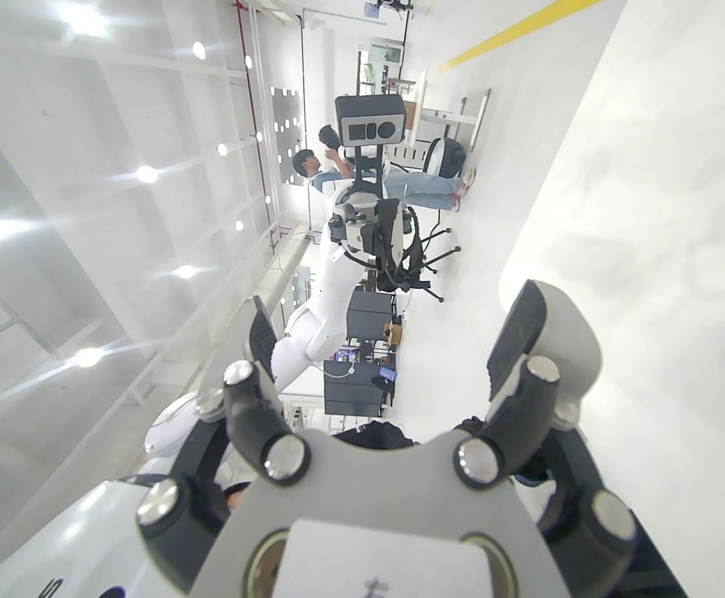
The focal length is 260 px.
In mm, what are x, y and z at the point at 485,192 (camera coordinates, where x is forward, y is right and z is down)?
(2071, 834, -714)

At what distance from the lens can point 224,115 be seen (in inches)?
192.72

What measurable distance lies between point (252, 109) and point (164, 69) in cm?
211.2

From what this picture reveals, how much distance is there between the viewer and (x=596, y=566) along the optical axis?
5.0 cm

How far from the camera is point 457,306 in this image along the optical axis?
7.894ft

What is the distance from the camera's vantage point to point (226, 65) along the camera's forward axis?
484.8 cm

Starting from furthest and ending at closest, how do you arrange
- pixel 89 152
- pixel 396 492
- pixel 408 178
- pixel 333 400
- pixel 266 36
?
pixel 266 36 → pixel 333 400 → pixel 89 152 → pixel 408 178 → pixel 396 492

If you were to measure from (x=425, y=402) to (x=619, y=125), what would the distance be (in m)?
3.23

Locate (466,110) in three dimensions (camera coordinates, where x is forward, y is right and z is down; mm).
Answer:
(2645, 861, -1772)

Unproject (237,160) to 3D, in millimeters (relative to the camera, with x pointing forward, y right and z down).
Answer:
(5364, -3121, -2534)

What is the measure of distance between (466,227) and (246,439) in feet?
8.29

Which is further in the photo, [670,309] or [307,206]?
[307,206]

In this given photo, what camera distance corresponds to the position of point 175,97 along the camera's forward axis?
3915 mm

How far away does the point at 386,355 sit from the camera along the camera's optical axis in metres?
4.80

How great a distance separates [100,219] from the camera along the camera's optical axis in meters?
3.19

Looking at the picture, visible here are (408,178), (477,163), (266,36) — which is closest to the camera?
(477,163)

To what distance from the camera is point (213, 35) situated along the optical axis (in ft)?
14.64

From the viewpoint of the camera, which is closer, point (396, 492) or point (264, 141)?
point (396, 492)

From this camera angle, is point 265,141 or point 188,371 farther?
point 265,141

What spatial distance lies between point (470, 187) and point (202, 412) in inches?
103.71

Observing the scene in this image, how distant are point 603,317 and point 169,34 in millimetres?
6058

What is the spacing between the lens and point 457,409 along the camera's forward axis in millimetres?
2151

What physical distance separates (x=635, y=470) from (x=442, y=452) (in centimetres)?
29.9
